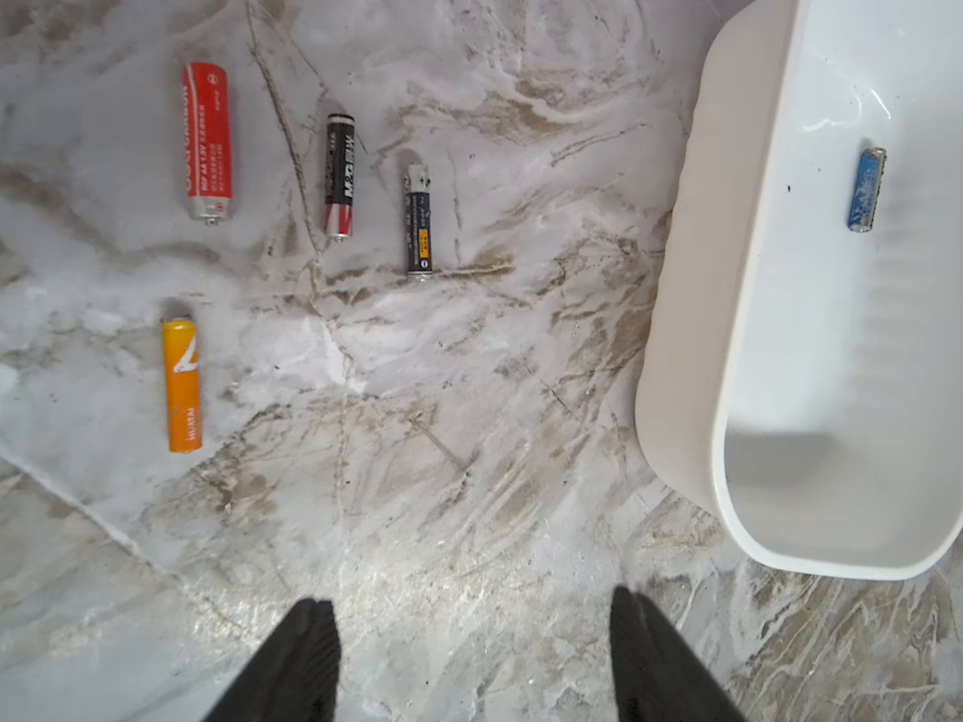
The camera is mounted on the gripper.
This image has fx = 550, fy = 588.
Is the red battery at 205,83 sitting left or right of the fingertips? left
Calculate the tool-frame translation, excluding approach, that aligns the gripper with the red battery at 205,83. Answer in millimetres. left 89 mm and up 70 mm
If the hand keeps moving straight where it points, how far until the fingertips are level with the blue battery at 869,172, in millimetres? 244 mm
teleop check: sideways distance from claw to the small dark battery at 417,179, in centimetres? left 2.3 cm
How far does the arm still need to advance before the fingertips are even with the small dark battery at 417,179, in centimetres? 14.9 cm
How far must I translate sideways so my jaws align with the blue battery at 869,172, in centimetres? right 22.0 cm
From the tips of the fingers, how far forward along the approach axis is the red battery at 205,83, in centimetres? 13.1 cm
